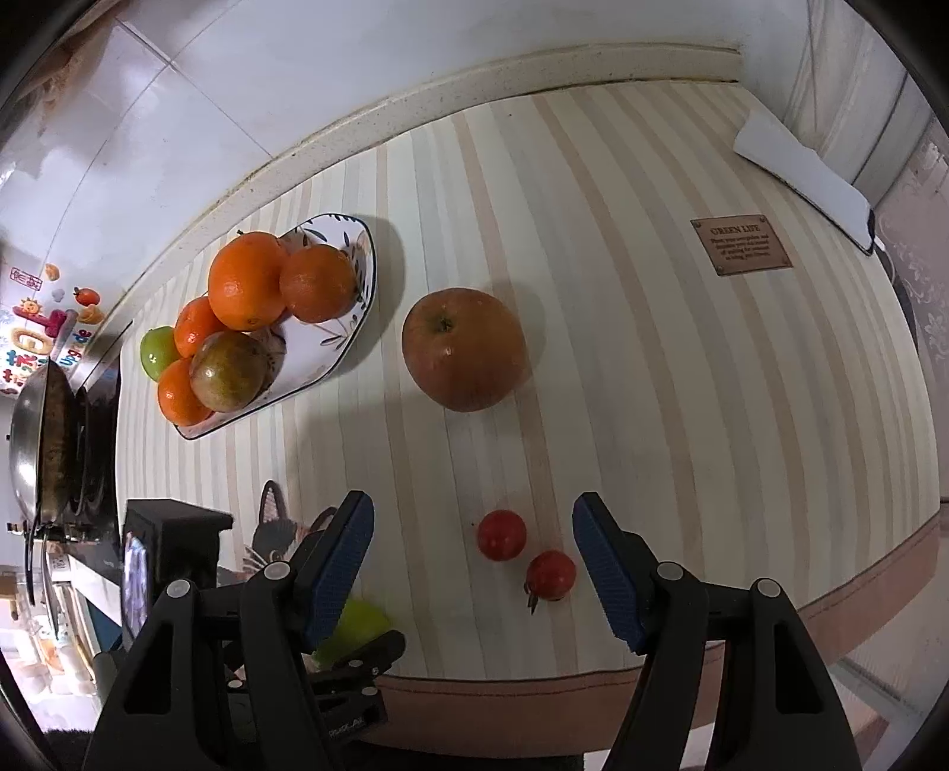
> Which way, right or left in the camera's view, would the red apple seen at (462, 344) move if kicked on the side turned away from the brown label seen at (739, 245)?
right
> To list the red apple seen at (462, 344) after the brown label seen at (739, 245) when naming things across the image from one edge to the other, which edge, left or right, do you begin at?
right
